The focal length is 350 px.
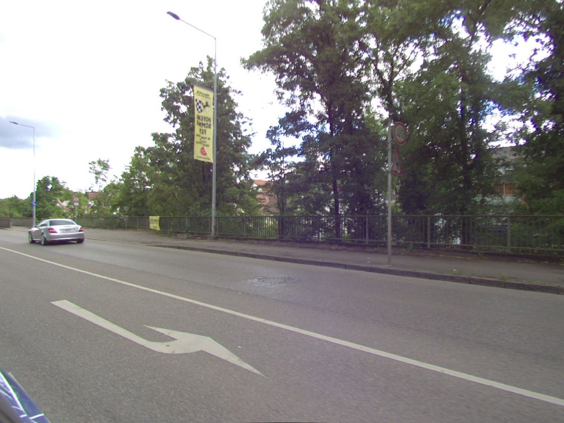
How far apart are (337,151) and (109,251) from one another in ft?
33.5

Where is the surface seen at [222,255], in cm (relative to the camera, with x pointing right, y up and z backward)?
(-212, -154, -1257)

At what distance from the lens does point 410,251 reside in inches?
435

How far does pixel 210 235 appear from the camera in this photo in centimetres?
1822

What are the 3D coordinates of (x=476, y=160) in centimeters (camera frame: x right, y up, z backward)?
(621, 157, -1114)

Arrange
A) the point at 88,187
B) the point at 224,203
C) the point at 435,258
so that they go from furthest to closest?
the point at 88,187 → the point at 224,203 → the point at 435,258

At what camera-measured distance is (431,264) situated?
866cm

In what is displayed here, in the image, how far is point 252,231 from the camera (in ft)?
59.6

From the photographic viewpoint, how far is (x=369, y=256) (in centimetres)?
1053

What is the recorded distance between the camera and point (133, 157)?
34.2 meters

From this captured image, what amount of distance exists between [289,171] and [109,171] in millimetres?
30777

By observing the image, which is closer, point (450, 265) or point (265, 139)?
point (450, 265)

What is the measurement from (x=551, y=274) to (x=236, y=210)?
59.6 feet

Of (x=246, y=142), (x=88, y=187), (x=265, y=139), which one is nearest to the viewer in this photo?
(x=265, y=139)

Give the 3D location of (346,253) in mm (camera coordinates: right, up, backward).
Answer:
(2064, -1331, -11279)

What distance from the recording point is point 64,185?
4803 cm

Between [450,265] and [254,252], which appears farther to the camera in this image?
[254,252]

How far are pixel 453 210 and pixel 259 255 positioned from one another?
6.37m

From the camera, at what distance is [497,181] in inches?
429

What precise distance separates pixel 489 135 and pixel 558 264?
150 inches

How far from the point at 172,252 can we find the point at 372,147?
8.64 metres

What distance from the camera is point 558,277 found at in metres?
6.88

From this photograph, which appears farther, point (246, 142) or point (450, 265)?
point (246, 142)
